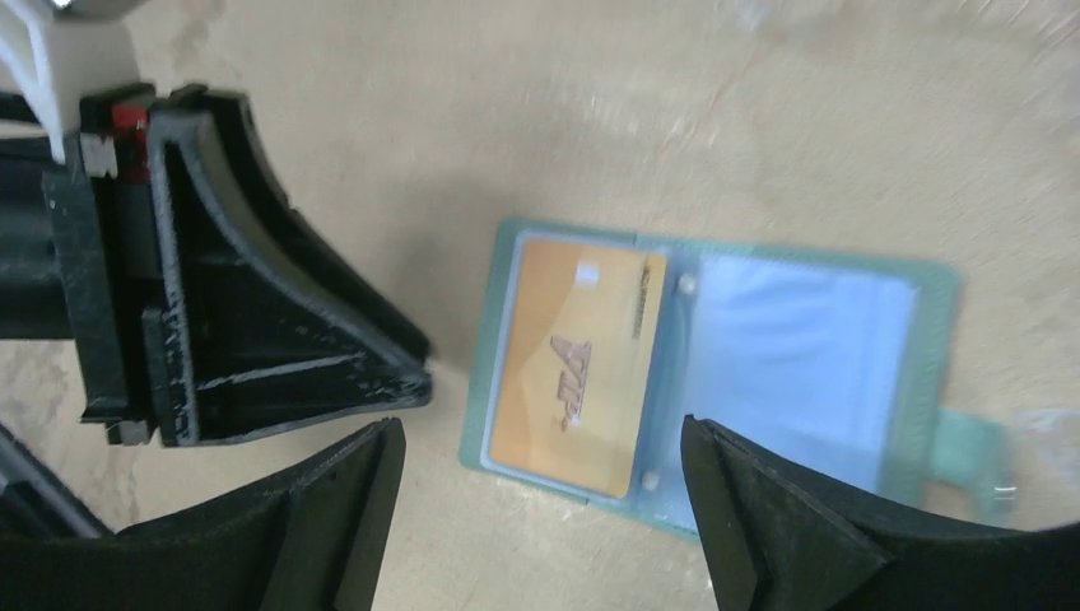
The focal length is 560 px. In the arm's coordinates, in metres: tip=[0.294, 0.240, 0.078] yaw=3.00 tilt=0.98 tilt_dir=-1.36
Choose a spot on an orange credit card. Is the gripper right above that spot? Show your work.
Orange credit card: pixel (576, 369)
Where the gripper would land: (610, 437)
Gap right in the image ~ -0.012 m
Gap up in the image ~ 0.023 m
Image right, in the arm's axes = (cos(yaw), sin(yaw)) = (cos(3.00), sin(3.00)) = (-0.990, 0.141)
Image up, in the arm's axes = (-sin(yaw), cos(yaw)) = (-0.141, -0.990)
Move = gap right * image right + gap up * image up = -0.012 * (-0.990, 0.141) + 0.023 * (-0.141, -0.990) = (0.009, -0.024) m
Target = tip + move = (0.294, 0.240) + (0.009, -0.024) = (0.303, 0.216) m
Length of the move = sqrt(0.009**2 + (-0.024)**2) = 0.026 m
Lined up (within 0.02 m)? 0.026 >= 0.02, so no
